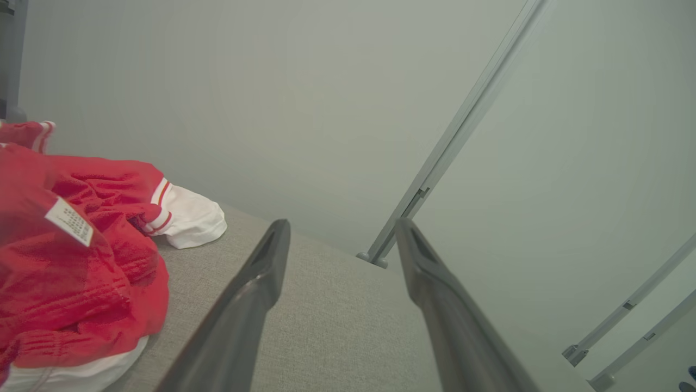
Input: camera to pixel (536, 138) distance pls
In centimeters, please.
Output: 70.8 centimetres
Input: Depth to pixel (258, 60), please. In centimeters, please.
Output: 58.0 centimetres
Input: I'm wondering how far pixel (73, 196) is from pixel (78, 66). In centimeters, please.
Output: 60.3 centimetres
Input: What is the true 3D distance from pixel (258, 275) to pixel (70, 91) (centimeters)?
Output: 82.1 centimetres
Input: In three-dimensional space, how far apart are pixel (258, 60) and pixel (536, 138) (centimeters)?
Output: 73.1 centimetres
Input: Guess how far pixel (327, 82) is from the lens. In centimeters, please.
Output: 61.0 centimetres
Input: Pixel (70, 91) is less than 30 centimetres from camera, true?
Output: No
